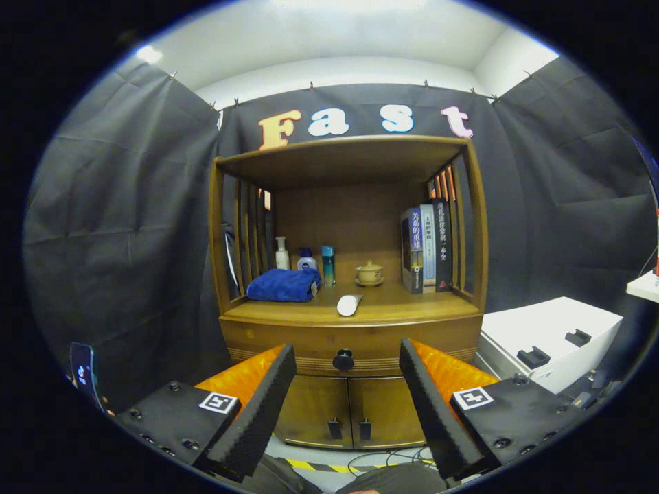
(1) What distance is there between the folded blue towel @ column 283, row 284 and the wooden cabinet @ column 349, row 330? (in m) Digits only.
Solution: 0.242
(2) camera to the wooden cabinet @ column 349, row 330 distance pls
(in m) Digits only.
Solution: 0.393
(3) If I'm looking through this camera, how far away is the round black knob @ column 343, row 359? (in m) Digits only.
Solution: 0.354
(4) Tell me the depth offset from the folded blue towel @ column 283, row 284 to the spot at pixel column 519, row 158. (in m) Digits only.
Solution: 0.386
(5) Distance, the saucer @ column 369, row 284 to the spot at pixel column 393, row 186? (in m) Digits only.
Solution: 0.406
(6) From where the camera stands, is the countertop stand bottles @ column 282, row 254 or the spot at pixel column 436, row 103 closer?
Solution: countertop stand bottles @ column 282, row 254
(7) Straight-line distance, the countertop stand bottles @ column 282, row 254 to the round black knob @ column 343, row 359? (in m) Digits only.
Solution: 0.498
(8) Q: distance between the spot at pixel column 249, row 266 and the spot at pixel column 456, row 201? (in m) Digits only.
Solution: 0.586
